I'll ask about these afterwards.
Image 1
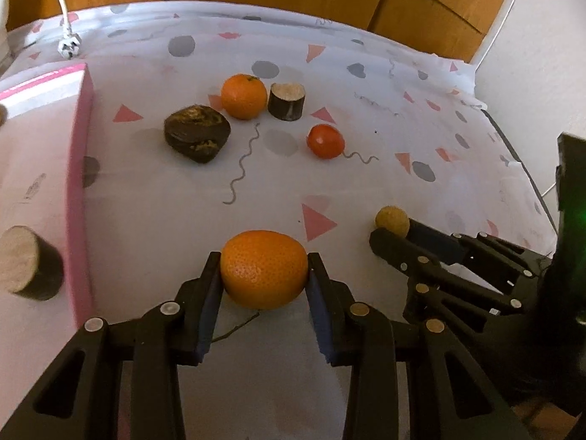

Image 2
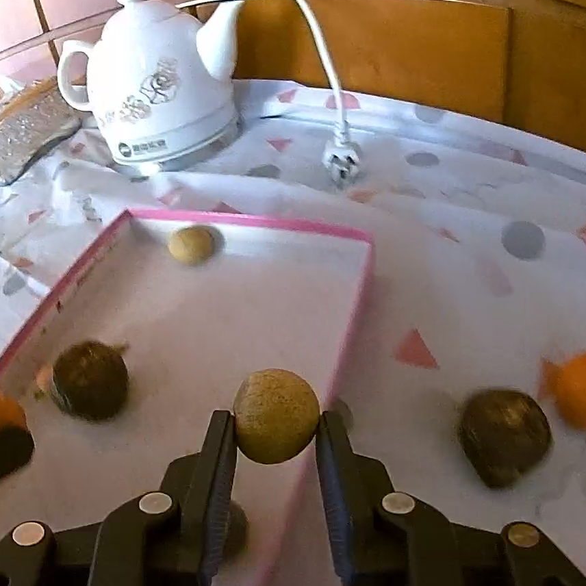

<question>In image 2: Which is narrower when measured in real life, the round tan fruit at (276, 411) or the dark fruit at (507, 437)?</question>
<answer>the round tan fruit</answer>
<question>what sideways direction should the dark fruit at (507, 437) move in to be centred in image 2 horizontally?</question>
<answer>left</answer>
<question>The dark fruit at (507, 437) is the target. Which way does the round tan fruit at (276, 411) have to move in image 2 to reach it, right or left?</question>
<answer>right</answer>
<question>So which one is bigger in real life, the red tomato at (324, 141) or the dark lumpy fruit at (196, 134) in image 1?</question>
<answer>the dark lumpy fruit</answer>
